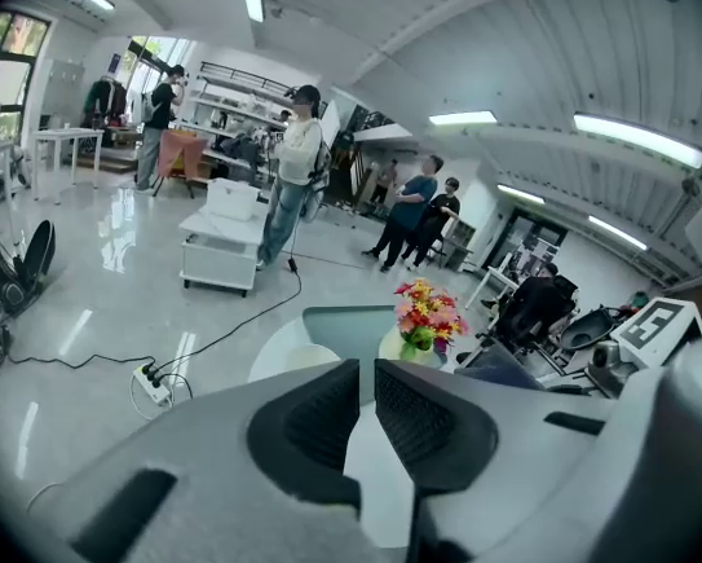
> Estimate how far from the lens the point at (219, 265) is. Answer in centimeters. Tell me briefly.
The camera sees the point at (219, 265) at a depth of 111.7 cm.
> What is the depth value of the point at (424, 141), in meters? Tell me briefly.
The camera sees the point at (424, 141) at a depth of 3.759 m.
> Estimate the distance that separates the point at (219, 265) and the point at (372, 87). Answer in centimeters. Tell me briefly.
The point at (219, 265) and the point at (372, 87) sit about 384.6 cm from each other.
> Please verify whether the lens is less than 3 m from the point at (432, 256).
No.
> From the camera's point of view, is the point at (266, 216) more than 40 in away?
Yes.
